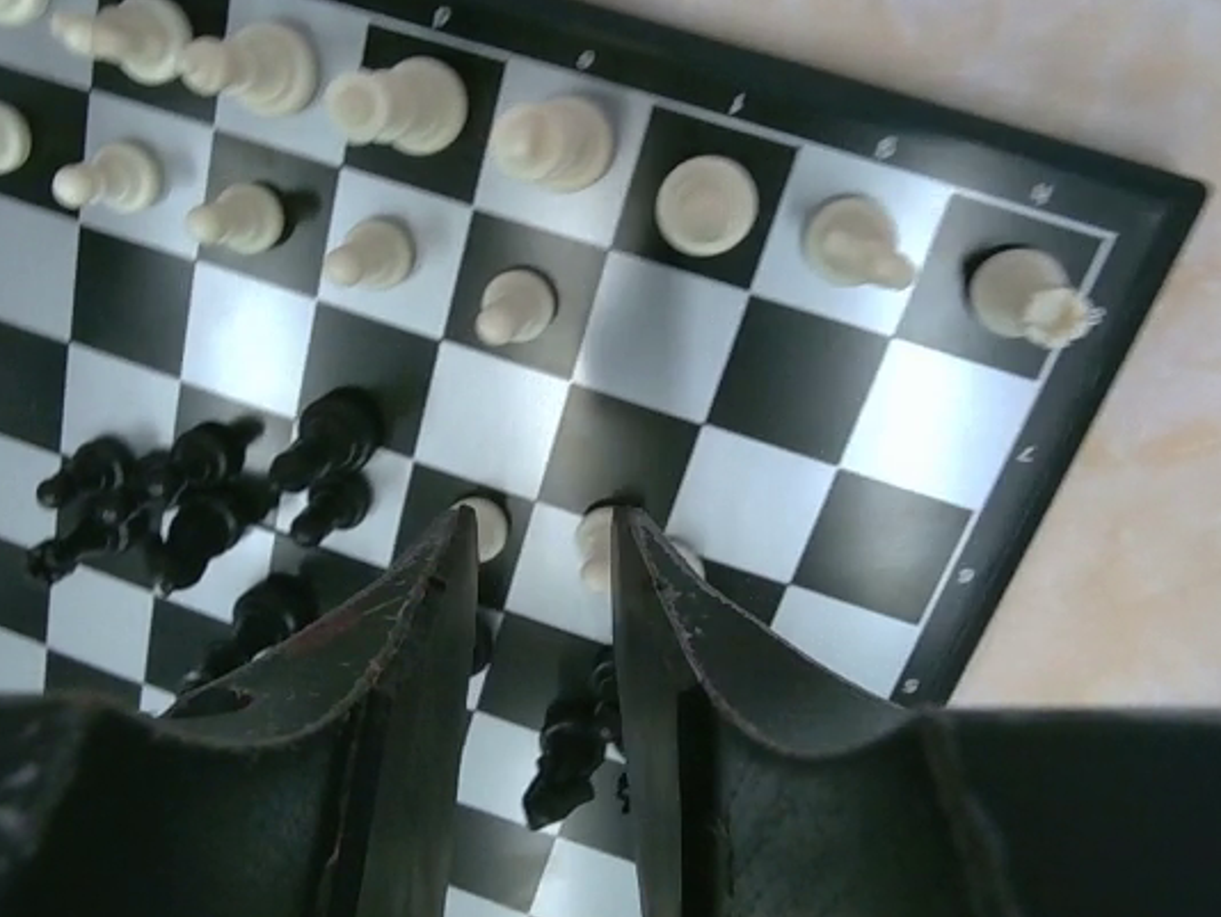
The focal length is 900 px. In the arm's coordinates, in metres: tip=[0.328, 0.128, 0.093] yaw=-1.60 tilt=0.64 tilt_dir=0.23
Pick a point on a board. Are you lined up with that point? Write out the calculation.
Board: pixel (858, 453)
Going straight down, the gripper lands at: (597, 426)
Error right in the image ≈ 0.058 m
Error up in the image ≈ -0.002 m
Image right, in the arm's axes = (cos(yaw), sin(yaw)) = (cos(-1.60), sin(-1.60)) = (-0.029, -1.000)
Image up, in the arm's axes = (-sin(yaw), cos(yaw)) = (1.000, -0.029)
Move = error right × image right + error up × image up = 0.058 × (-0.029, -1.000) + (-0.002) × (1.000, -0.029) = (-0.004, -0.058) m
New position = tip + move = (0.328, 0.128) + (-0.004, -0.058) = (0.324, 0.070) m
Distance to move = √((-0.004)² + (-0.058)²) = 0.058 m
Lined up (within 0.02 m)? 0.058 ≥ 0.02, so no
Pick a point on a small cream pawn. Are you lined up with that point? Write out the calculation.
Small cream pawn: pixel (122, 179)
Going straight down, the gripper lands at: (597, 426)
Error right in the image ≈ -0.109 m
Error up in the image ≈ 0.055 m
Image right, in the arm's axes = (cos(yaw), sin(yaw)) = (cos(-1.60), sin(-1.60)) = (-0.029, -1.000)
Image up, in the arm's axes = (-sin(yaw), cos(yaw)) = (1.000, -0.029)
Move = error right × image right + error up × image up = -0.109 × (-0.029, -1.000) + 0.055 × (1.000, -0.029) = (0.058, 0.107) m
New position = tip + move = (0.328, 0.128) + (0.058, 0.107) = (0.386, 0.235) m
Distance to move = √(0.058² + 0.107²) = 0.122 m
Lined up (within 0.02 m)? 0.122 ≥ 0.02, so no
